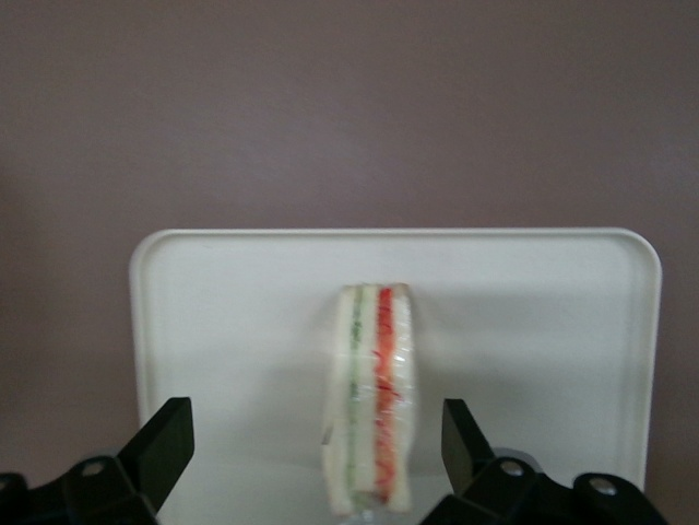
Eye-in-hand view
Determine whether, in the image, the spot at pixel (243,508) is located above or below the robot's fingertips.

below

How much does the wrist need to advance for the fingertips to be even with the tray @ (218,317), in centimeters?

15.9 centimeters

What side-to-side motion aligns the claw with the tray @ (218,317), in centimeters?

left 8.8 centimeters

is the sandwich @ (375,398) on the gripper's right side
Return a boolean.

true

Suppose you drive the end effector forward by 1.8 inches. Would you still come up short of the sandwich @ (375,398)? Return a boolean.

true

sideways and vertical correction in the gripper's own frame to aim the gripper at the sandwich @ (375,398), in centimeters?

right 2.6 centimeters and down 4.1 centimeters

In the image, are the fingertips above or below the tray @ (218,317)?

below

